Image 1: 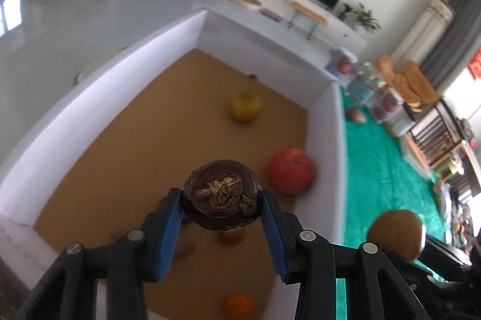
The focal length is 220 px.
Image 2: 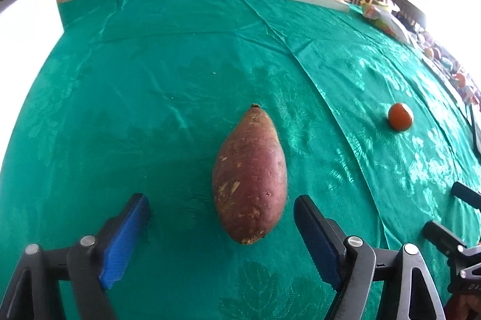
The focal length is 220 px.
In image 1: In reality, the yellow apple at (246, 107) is 57 mm wide.
